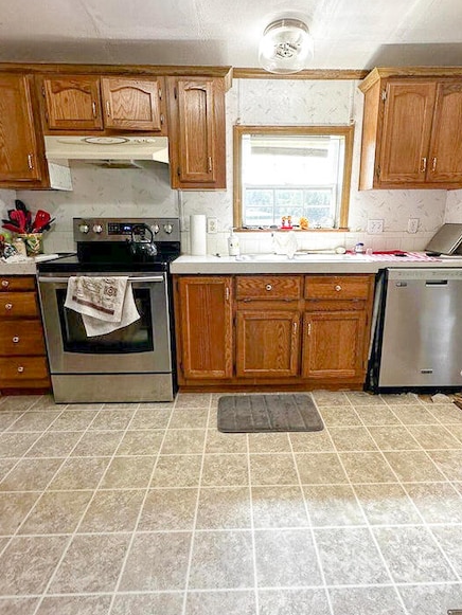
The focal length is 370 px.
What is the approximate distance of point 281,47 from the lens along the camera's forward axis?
229 centimetres

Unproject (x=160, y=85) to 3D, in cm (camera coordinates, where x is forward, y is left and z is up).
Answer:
(258, 47, 151)

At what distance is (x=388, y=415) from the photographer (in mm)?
2425

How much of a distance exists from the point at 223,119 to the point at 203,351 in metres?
1.65

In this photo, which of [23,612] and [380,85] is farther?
[380,85]

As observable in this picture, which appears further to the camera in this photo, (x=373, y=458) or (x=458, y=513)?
(x=373, y=458)

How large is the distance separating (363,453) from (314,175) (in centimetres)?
219

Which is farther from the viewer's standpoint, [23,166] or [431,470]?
[23,166]

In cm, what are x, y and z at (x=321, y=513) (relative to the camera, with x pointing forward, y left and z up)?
(162, -40, -92)

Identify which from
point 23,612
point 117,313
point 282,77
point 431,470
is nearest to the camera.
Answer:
point 23,612

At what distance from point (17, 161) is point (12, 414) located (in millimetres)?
1737

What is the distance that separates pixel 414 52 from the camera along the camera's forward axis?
2.60 m

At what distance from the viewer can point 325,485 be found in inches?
70.8

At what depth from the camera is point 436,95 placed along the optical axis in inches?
99.6

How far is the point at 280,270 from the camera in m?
2.52

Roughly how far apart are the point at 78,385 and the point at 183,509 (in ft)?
4.34

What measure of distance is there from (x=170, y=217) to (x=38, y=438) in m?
1.82

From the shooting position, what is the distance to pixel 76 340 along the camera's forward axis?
2581mm

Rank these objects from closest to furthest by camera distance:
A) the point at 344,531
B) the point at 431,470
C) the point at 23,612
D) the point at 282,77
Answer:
the point at 23,612 → the point at 344,531 → the point at 431,470 → the point at 282,77

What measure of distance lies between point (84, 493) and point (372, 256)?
241 centimetres

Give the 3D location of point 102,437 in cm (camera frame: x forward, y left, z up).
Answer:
(226, 77, -79)

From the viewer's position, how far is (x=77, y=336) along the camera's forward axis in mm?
2579

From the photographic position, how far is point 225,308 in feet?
8.50
